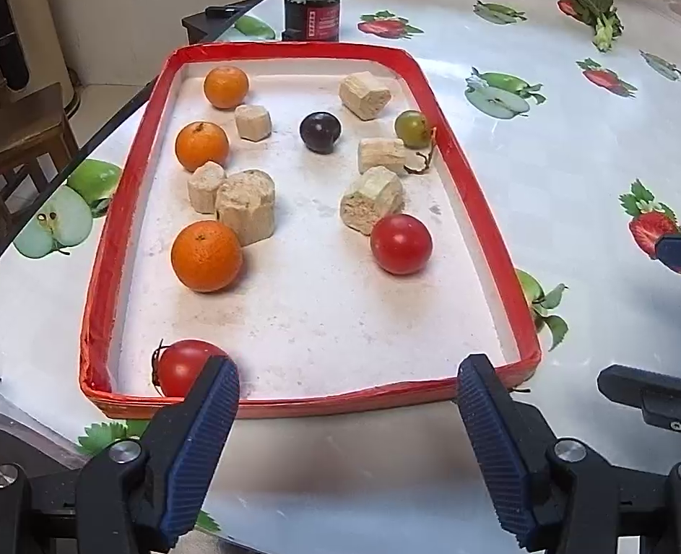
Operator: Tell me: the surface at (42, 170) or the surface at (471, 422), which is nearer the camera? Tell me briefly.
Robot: Closer: the surface at (471, 422)
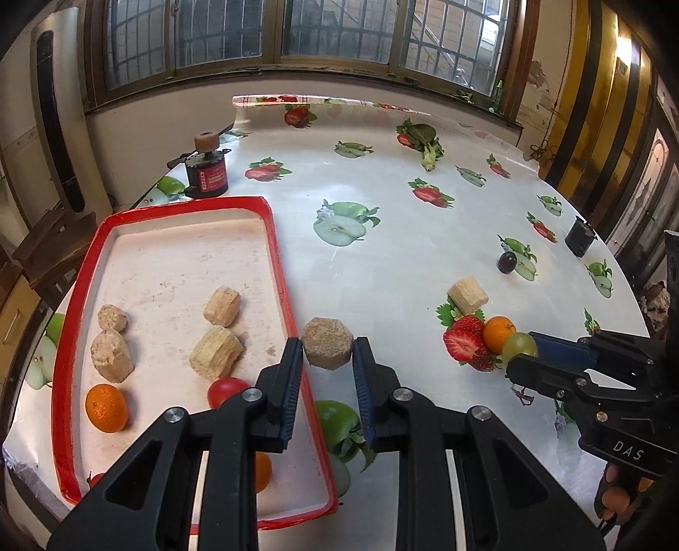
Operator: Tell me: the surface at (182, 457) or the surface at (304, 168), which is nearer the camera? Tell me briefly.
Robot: Closer: the surface at (182, 457)
